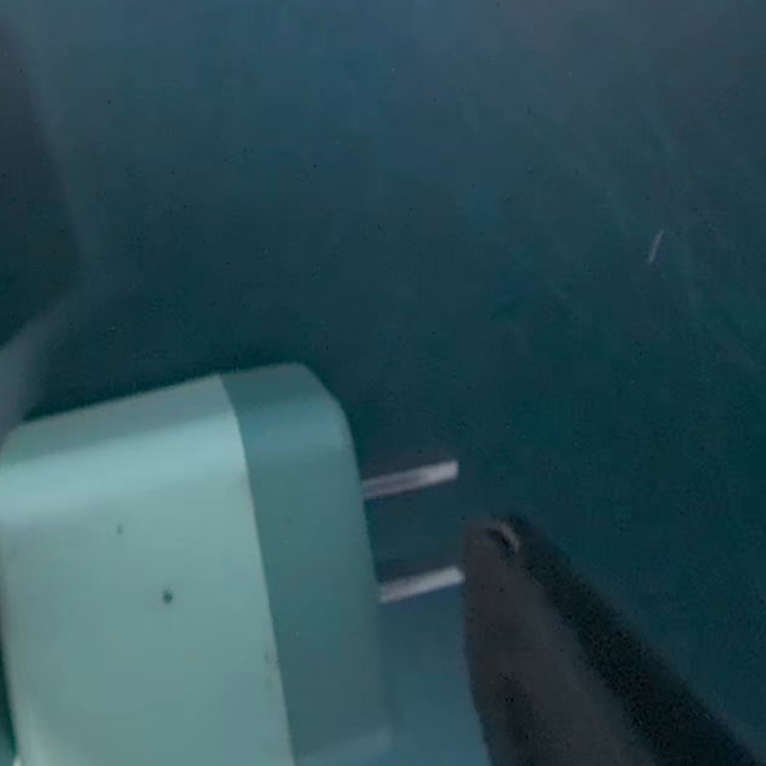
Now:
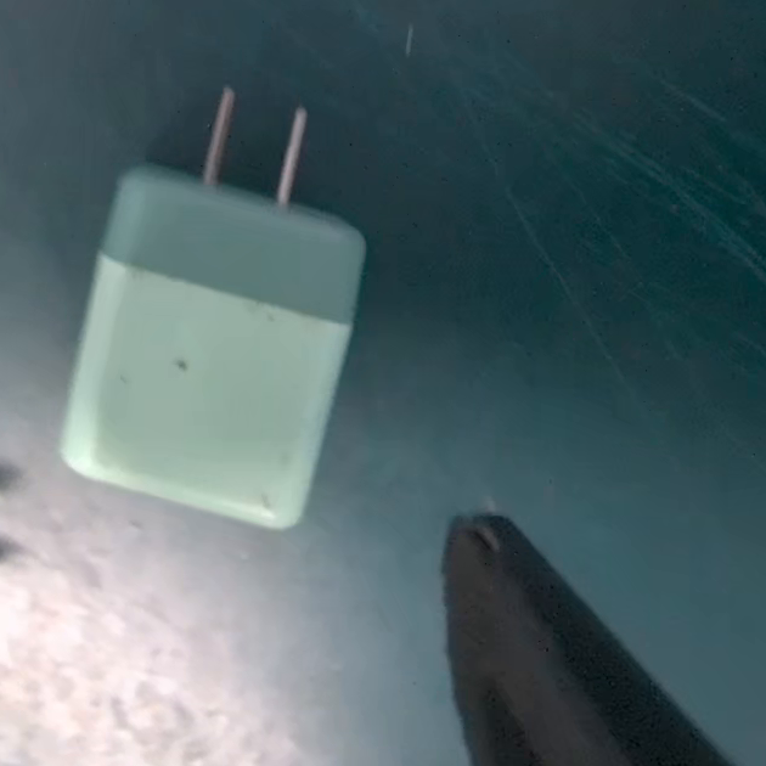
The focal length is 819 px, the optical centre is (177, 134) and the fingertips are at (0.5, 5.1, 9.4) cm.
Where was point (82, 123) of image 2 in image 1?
[267, 222]
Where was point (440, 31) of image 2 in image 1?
[689, 246]
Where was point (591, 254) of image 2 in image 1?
out of view
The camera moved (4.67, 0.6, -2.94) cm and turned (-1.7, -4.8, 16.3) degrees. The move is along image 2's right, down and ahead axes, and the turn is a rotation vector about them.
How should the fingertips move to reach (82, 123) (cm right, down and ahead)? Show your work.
In image 1: (267, 222)
Lens distortion: small
With the camera's turn undone = (267, 222) rotated by (1.7, 4.8, -16.3) degrees = (354, 160)
Parallax in x = 354 - 82 = 272 px
Pixels from centre = 354 - 177 = 177 px
Depth = (focal length * move right - pixels from centre * move ahead) / parallax = (819 * 4.67 - 177 * (-2.94)) / 272 = (3824.73 - (-520.38)) / 272 = 4345.11 / 272 = 16.0 cm
Right of the camera = (x - centre x) * depth / focal length = (82 - 177) * 16.0 / 819 = -1.9 cm
Down from the camera = (y - centre y) * depth / focal length = (123 - 134) * 16.0 / 819 = -0.2 cm
From the fingertips = (right, down, depth) - fingertips = (-1.9, -0.2, 16.0) - (0.5, 5.1, 9.4) = (-2.4, -5.3, 6.6) cm
Is that point where the fingertips would close? no
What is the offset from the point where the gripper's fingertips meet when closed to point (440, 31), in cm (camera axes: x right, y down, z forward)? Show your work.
In image 1: (689, 246)
Lens distortion: small
With the camera's turn undone = (689, 246) rotated by (1.7, 4.8, -16.3) degrees = (797, 61)
Parallax in x = 797 - 440 = 357 px
Pixels from centre = 797 - 177 = 620 px
Depth = (focal length * move right - pixels from centre * move ahead) / parallax = (819 * 4.67 - 620 * (-2.94)) / 357 = (3824.73 - (-1822.8)) / 357 = 5647.53 / 357 = 15.8 cm
Right of the camera = (x - centre x) * depth / focal length = (440 - 177) * 15.8 / 819 = 5.1 cm
Down from the camera = (y - centre y) * depth / focal length = (31 - 134) * 15.8 / 819 = -2.0 cm
From the fingertips = (right, down, depth) - fingertips = (5.1, -2.0, 15.8) - (0.5, 5.1, 9.4) = (4.6, -7.1, 6.4) cm
Is that point where the fingertips would close? no
